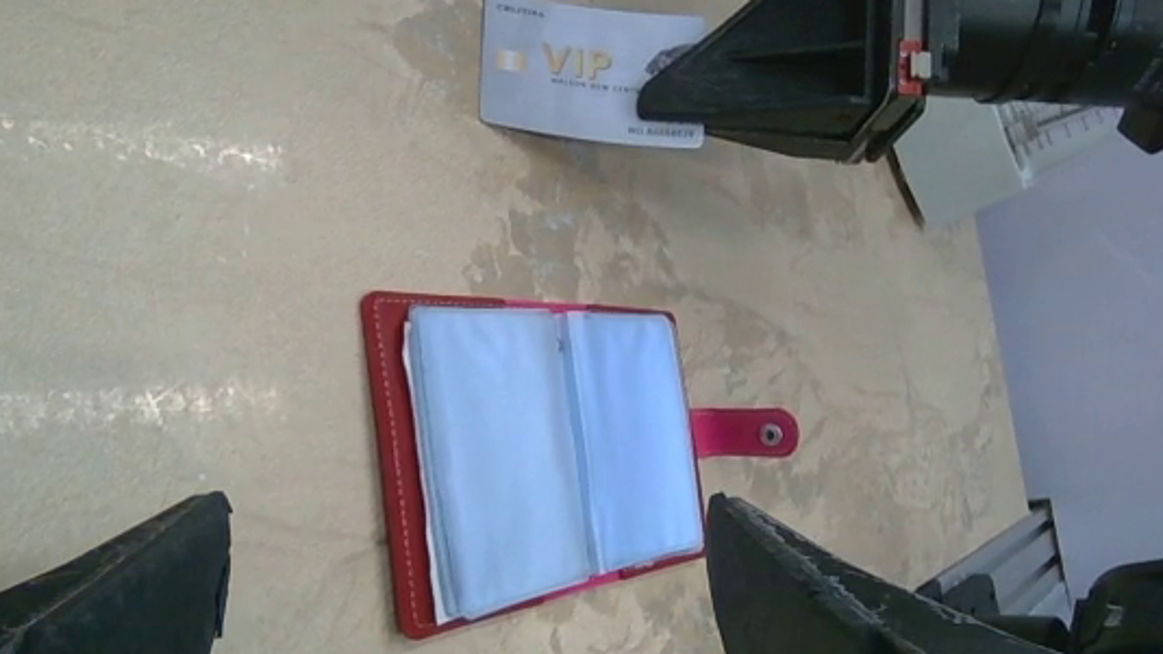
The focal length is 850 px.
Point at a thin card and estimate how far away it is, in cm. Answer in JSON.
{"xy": [568, 70], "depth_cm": 31.5}
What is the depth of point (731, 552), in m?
0.131
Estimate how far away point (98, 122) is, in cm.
20.8
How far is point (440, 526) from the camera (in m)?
0.251
